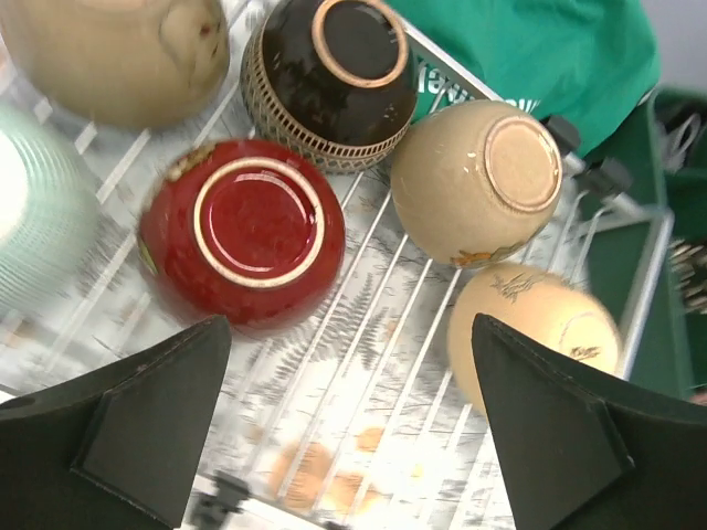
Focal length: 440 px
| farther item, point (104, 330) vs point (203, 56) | point (104, 330) |
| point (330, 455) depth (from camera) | 30.1 cm |
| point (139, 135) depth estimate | 28.0 cm |
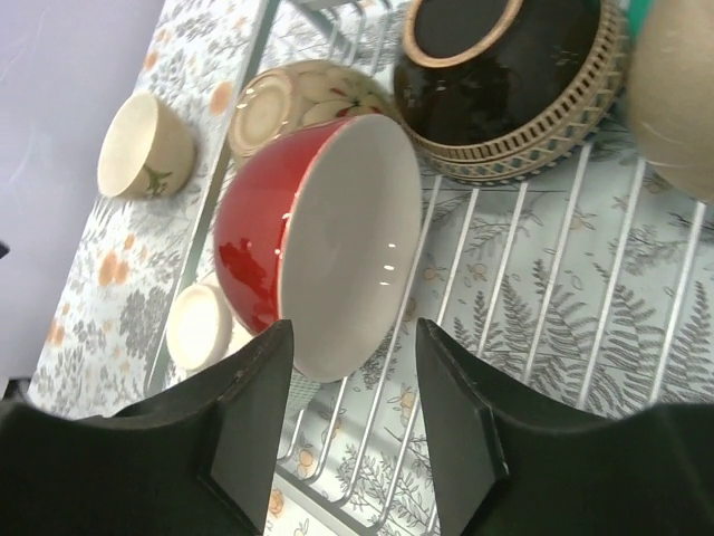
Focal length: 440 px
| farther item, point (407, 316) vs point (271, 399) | point (407, 316) |
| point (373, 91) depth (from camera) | 24.8 cm |
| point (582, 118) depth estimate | 18.3 cm |
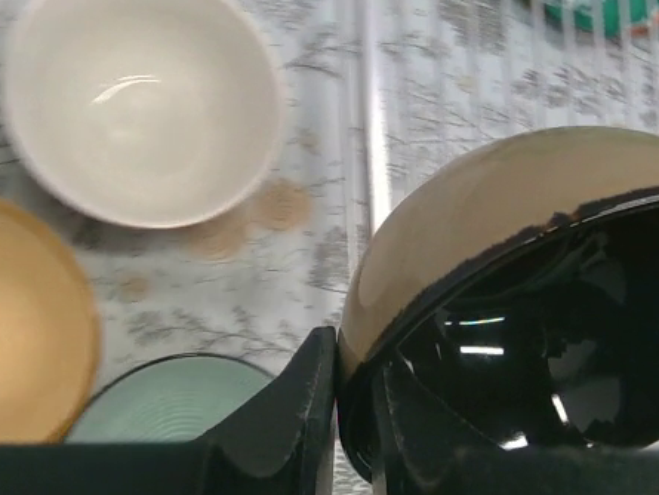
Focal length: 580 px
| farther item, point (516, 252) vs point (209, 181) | point (209, 181) |
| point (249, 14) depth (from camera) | 33.9 cm |
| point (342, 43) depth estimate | 35.6 cm |
